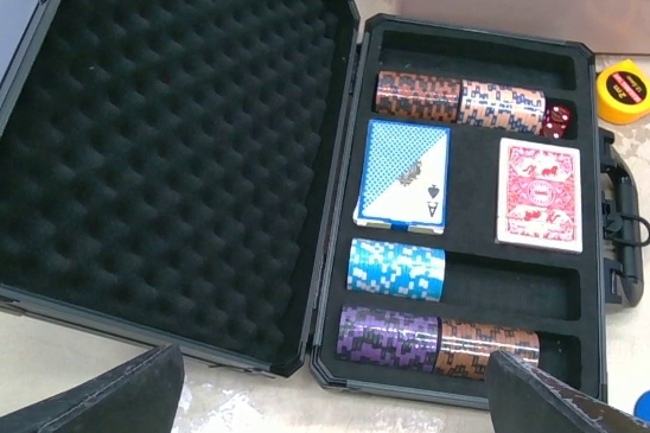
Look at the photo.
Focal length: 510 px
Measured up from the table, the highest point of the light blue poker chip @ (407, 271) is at 7.1 cm.
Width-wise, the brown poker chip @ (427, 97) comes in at 3.3 cm.
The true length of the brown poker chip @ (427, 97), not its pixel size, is 6.5 cm.
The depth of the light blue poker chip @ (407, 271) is 36.2 cm.
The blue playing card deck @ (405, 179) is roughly 6.4 cm across.
